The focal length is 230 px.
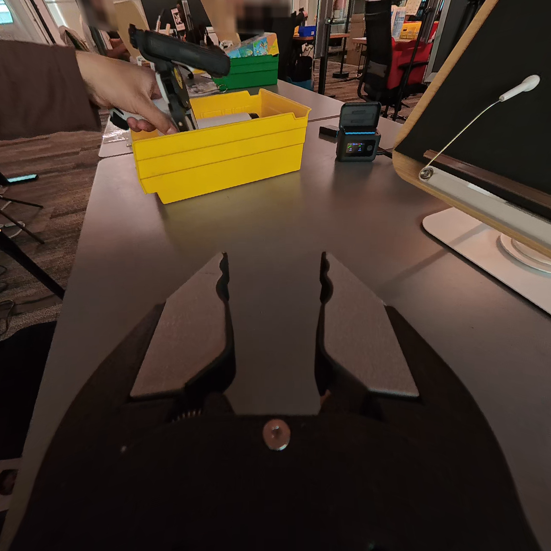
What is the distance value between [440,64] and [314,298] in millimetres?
817

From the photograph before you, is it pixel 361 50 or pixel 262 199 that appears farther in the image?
pixel 361 50

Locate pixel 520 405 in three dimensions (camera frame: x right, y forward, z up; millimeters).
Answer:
(186, 175, -99)

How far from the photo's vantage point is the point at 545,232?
0.169 metres

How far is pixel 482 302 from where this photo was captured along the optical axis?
23.8 cm

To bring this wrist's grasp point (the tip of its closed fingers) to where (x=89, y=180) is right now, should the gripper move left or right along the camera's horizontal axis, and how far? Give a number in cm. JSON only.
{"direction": "left", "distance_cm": 178.2}

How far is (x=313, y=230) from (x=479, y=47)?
23.5 cm

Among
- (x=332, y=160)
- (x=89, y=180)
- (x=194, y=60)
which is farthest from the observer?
(x=89, y=180)

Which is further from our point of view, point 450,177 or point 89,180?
point 89,180

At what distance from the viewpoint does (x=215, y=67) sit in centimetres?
32.8

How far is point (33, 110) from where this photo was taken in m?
0.325

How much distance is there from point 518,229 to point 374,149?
0.344 metres

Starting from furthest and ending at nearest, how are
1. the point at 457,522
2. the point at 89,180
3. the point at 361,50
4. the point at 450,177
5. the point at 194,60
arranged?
1. the point at 361,50
2. the point at 89,180
3. the point at 194,60
4. the point at 450,177
5. the point at 457,522

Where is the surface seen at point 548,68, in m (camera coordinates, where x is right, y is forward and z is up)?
(0.217, 0.184, 0.165)

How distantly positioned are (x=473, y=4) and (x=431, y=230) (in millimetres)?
597

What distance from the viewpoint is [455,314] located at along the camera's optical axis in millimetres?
230

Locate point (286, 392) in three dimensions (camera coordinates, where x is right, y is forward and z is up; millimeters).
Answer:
(9, 189, -95)

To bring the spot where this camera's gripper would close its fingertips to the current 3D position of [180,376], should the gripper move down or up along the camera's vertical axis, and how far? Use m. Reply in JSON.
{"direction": "down", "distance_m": 0.043}

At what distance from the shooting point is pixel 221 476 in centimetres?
4.4

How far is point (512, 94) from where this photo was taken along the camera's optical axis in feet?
0.628

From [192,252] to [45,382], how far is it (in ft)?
0.611

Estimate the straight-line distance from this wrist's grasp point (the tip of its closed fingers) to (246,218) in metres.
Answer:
0.222

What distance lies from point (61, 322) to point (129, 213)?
204mm

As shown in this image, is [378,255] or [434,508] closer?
[434,508]

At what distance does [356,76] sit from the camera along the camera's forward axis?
4.763 metres

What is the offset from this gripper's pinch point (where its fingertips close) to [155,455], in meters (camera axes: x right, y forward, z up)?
(-0.024, -0.106, -0.050)

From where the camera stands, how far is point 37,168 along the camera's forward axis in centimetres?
248.4
